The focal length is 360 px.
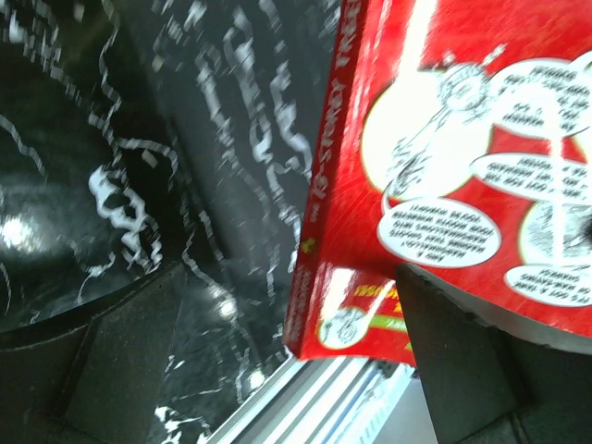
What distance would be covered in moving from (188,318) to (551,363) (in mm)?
230

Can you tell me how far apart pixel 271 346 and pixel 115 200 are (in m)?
0.17

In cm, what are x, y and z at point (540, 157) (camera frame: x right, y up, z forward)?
(8.6, 2.4, 12.6)

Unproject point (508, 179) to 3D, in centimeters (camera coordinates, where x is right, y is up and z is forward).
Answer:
(7.6, 1.6, 13.0)

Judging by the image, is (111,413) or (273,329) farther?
(273,329)

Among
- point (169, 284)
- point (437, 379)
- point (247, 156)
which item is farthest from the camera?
point (247, 156)

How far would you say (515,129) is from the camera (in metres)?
0.12

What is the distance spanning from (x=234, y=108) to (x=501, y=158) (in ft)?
0.69

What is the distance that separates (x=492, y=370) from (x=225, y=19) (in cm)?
29.6

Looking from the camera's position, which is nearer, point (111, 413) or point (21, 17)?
point (111, 413)

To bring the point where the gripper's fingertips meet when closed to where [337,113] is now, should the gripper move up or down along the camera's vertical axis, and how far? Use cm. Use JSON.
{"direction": "up", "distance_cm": 5.8}

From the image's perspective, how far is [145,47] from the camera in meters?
0.23

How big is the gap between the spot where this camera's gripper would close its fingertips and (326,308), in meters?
0.02

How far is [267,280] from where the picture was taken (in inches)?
12.07

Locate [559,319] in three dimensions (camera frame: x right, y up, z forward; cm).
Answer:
(10.6, -3.8, 14.5)

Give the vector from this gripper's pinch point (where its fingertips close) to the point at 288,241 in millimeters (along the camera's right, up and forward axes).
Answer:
(-6, 5, 176)

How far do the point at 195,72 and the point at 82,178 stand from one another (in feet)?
0.37

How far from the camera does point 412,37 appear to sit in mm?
114

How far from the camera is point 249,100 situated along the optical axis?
29.6cm

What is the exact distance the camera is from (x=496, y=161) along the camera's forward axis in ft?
0.42

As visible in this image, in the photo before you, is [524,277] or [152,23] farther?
[152,23]

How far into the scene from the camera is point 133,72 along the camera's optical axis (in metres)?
0.23

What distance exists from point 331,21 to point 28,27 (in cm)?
28.3

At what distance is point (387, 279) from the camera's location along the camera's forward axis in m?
0.14

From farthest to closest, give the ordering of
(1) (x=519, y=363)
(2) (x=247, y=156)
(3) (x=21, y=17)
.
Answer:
(2) (x=247, y=156) → (3) (x=21, y=17) → (1) (x=519, y=363)

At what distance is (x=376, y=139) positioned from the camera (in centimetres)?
12.5

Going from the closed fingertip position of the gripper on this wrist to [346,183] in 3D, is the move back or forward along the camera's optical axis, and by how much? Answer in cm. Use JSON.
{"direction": "back", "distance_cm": 2.0}
